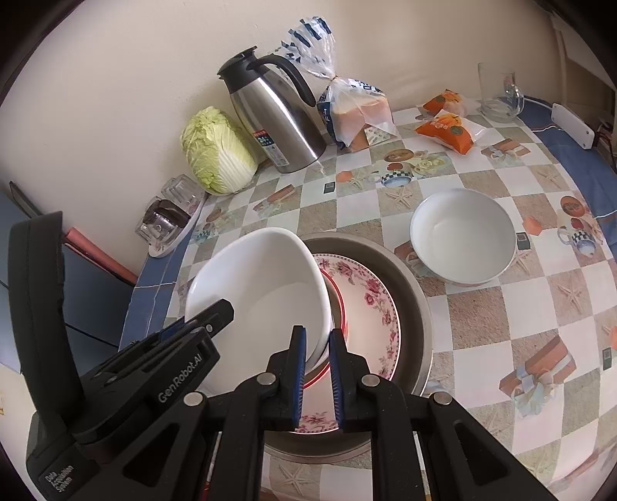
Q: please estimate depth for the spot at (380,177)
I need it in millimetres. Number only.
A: 345
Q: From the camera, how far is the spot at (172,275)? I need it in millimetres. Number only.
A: 498
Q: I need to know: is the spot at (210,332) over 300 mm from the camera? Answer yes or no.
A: No
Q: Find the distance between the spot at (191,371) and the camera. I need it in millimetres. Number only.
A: 89
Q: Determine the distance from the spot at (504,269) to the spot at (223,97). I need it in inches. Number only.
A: 24.7
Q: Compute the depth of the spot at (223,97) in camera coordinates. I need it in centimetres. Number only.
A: 42.5
